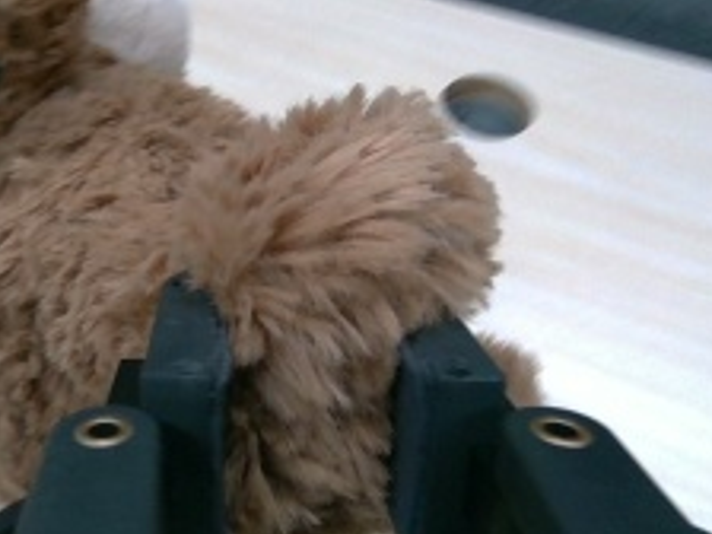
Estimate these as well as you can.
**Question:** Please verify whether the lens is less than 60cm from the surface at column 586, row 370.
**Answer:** yes

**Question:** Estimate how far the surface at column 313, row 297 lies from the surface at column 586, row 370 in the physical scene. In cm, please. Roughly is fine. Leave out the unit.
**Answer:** 25

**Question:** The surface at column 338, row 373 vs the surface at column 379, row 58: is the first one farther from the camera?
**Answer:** no

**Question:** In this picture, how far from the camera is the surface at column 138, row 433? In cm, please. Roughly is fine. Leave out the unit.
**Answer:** 7

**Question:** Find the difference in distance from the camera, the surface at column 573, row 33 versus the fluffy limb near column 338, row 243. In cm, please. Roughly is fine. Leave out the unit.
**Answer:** 35

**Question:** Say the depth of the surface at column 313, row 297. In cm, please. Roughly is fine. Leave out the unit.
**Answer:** 9

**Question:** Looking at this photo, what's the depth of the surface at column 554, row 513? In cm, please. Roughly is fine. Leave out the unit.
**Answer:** 6

